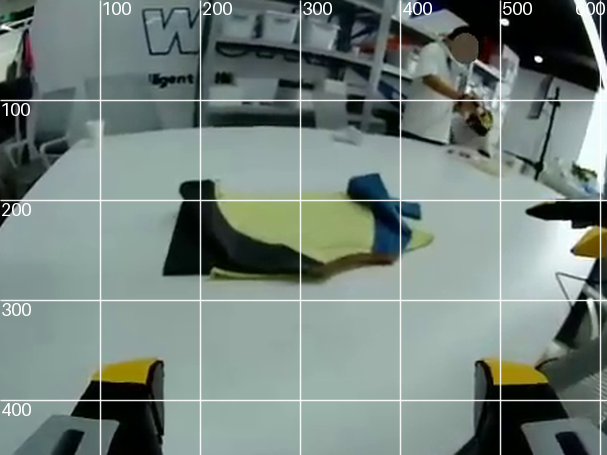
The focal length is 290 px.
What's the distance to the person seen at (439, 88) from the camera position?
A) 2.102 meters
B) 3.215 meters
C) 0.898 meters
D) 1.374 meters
D
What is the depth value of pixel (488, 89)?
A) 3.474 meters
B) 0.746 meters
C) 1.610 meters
A
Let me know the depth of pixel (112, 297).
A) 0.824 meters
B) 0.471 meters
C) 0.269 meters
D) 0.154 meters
C
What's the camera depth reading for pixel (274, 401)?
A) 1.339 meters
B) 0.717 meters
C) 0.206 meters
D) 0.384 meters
C
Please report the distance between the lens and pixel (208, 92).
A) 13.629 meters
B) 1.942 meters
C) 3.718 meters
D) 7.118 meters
B
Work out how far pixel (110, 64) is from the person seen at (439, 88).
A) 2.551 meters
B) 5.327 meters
A
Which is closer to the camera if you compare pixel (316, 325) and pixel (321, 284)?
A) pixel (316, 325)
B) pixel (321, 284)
A
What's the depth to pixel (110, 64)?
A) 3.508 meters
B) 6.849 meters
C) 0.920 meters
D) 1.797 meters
D
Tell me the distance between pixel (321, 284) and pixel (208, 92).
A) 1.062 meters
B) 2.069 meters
B
